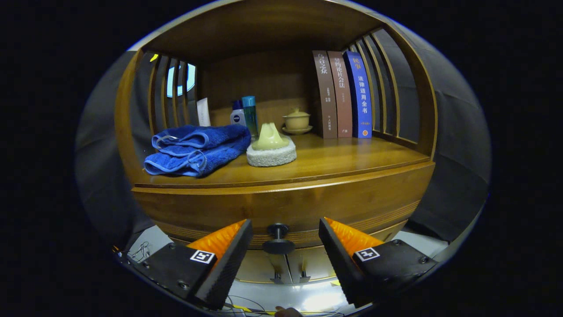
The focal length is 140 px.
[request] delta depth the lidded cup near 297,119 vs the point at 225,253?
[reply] Estimated 289 mm.
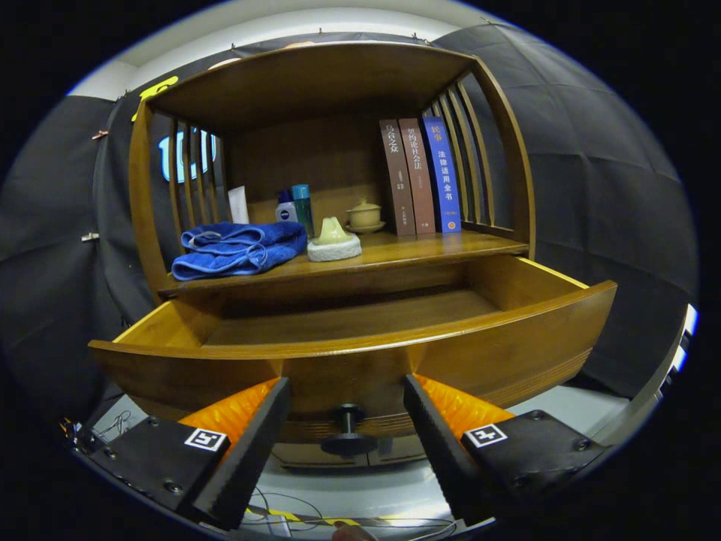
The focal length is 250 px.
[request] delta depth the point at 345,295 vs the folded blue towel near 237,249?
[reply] Estimated 143 mm.
